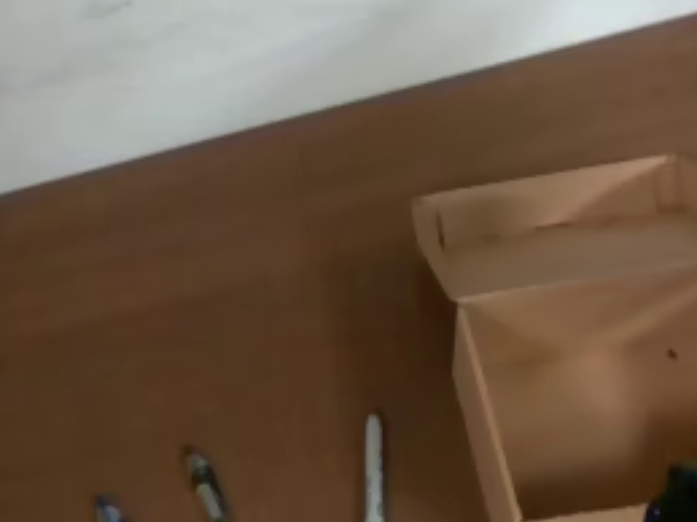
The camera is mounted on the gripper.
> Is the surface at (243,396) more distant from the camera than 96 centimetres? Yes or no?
No.
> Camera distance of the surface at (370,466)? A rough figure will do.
Somewhere near 60 centimetres.
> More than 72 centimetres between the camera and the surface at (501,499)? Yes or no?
No.
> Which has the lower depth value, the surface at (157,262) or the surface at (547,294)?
The surface at (547,294) is closer.
